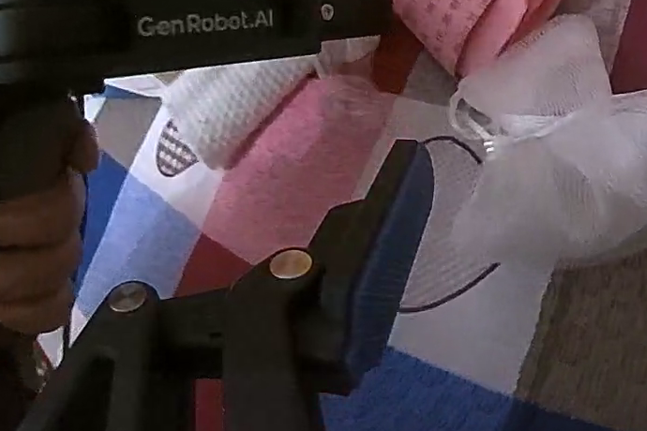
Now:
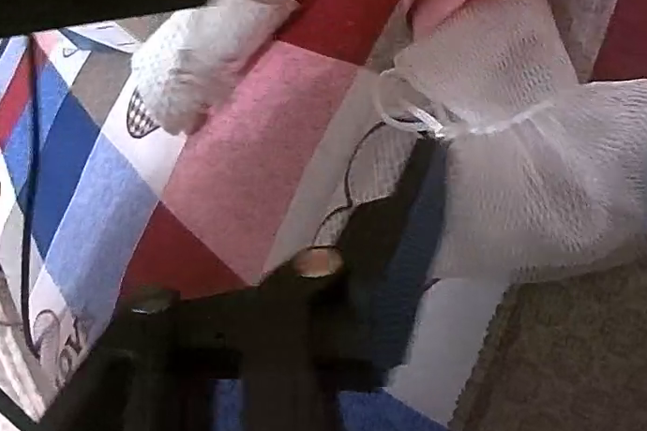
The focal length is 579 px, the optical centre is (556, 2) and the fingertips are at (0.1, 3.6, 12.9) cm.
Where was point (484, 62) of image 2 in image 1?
[529, 84]
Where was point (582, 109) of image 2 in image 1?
[602, 117]
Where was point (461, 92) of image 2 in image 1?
[511, 110]
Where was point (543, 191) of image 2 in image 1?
[572, 188]
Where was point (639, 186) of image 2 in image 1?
out of view
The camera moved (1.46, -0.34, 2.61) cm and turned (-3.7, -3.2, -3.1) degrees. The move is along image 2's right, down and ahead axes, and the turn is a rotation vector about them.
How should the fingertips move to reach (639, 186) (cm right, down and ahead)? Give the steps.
In image 1: out of view, so can't triangulate
Estimated depth ≈ 11.0 cm
Right of the camera ≈ 1.6 cm
Down from the camera ≈ 3.7 cm
Offset = (right, down, depth) - fingertips = (1.6, 3.7, 11.0) - (0.1, 3.6, 12.9) = (1.5, 0.1, -1.9) cm
Between the fingers? yes
